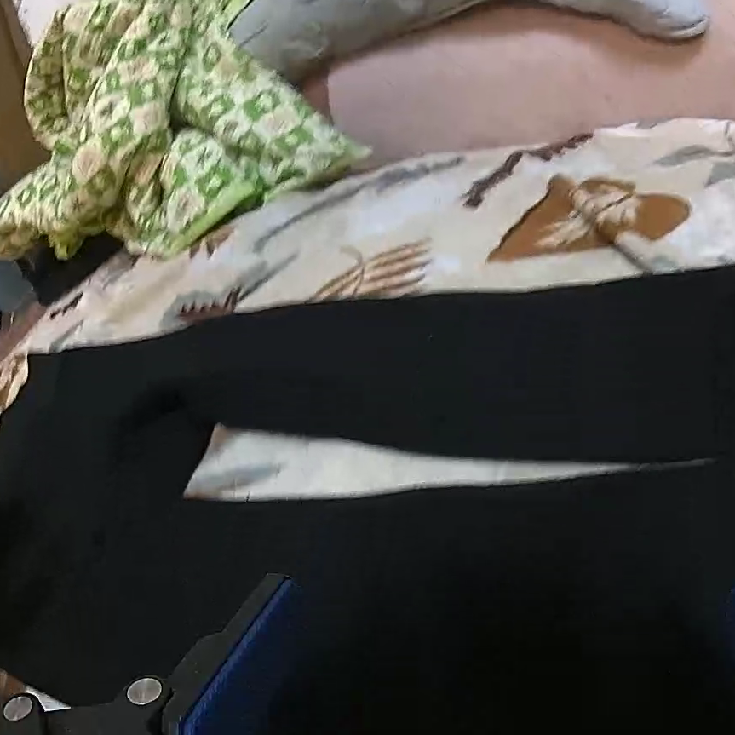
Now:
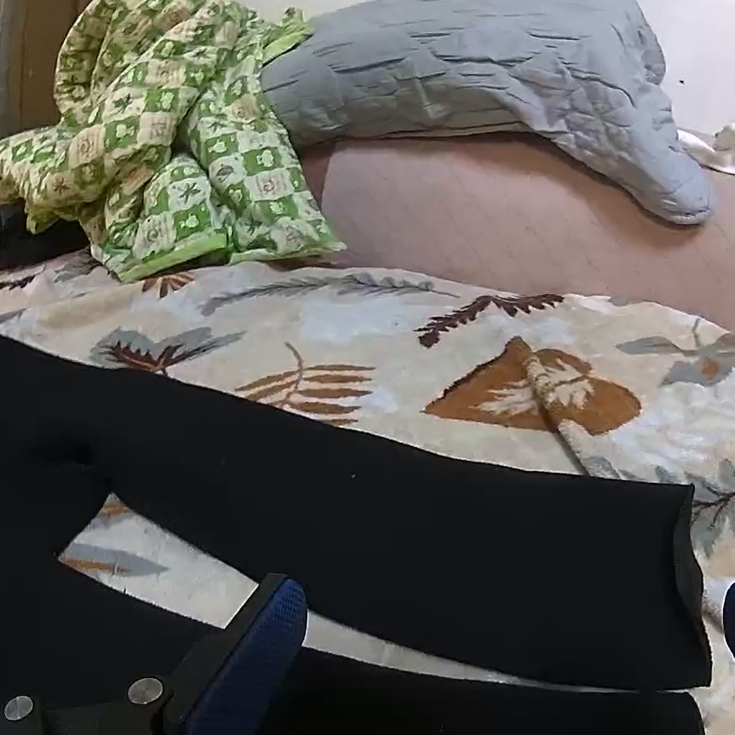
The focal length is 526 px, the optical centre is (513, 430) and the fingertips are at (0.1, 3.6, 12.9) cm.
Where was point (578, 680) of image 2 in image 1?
[684, 454]
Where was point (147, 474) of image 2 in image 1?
[241, 399]
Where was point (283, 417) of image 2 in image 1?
[354, 307]
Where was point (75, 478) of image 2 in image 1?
[174, 430]
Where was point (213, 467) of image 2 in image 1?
[302, 365]
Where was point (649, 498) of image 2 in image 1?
[714, 280]
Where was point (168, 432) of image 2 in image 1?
[252, 352]
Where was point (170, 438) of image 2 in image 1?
[256, 356]
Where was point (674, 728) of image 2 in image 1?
out of view
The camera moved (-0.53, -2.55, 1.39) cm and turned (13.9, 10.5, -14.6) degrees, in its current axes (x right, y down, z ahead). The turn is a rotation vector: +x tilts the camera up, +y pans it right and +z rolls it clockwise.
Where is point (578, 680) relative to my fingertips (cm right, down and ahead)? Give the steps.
Match in image 1: (684, 454)
Lens distortion: too large to triangulate
Depth by eye ≈ 17.9 cm
Right of the camera ≈ 2.4 cm
Down from the camera ≈ 9.3 cm
From the fingertips = (right, down, depth) - fingertips = (2.4, 9.3, 17.9) - (0.1, 3.6, 12.9) = (2.3, 5.7, 5.0) cm
Between the fingers? no
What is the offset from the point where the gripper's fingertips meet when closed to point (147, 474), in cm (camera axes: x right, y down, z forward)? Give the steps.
Match in image 1: (241, 399)
Lens distortion: too large to triangulate
Depth by eye ≈ 21.6 cm
Right of the camera ≈ -18.3 cm
Down from the camera ≈ 2.2 cm
From the fingertips = (right, down, depth) - fingertips = (-18.3, 2.2, 21.6) - (0.1, 3.6, 12.9) = (-18.4, -1.4, 8.7) cm
Between the fingers? no
